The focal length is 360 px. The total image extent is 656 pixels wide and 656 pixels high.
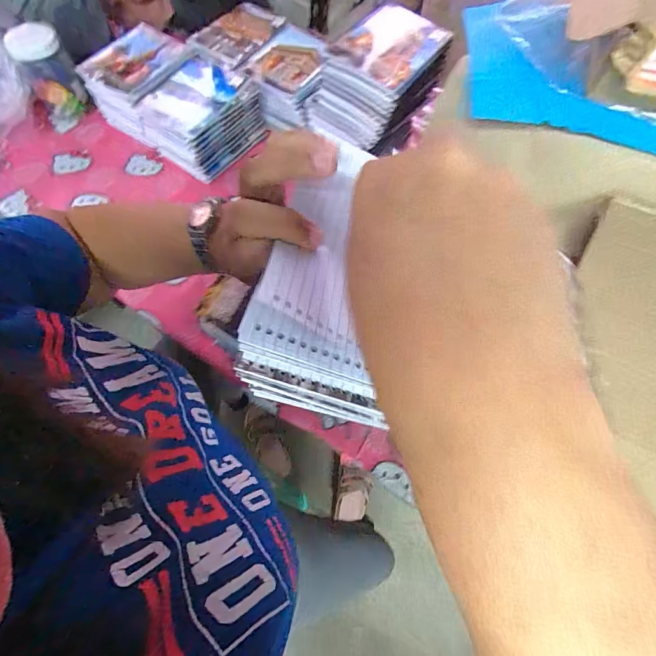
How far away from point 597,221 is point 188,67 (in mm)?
820

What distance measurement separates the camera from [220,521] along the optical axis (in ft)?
0.863

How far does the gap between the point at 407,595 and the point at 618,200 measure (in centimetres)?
112.9

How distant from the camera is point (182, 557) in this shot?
0.215 metres

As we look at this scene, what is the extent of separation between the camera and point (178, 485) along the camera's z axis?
259 millimetres

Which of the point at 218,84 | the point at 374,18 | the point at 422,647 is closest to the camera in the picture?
the point at 374,18

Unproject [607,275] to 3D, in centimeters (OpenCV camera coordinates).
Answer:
(32.2, -6.0, 41.9)

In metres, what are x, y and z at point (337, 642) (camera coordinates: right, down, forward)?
(0.028, 0.901, 1.041)

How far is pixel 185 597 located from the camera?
20.1 centimetres

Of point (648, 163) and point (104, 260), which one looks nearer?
point (104, 260)

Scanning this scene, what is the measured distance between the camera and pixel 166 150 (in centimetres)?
78.1

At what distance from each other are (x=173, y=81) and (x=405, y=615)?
146.1 centimetres

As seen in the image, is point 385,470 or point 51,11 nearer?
point 385,470

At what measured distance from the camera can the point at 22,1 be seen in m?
0.766

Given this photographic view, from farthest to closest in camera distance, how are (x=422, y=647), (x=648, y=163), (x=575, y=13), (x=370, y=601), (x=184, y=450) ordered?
(x=370, y=601) → (x=422, y=647) → (x=575, y=13) → (x=648, y=163) → (x=184, y=450)

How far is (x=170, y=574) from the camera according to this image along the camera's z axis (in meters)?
0.200

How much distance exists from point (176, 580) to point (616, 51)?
641mm

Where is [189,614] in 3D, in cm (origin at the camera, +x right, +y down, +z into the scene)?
(-7.5, 15.5, 19.7)

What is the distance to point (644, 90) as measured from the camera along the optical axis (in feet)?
1.359

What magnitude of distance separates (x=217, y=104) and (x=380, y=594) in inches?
53.30

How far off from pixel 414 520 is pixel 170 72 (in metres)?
1.333

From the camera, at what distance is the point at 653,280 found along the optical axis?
408 millimetres

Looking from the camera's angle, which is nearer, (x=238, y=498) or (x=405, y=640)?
(x=238, y=498)
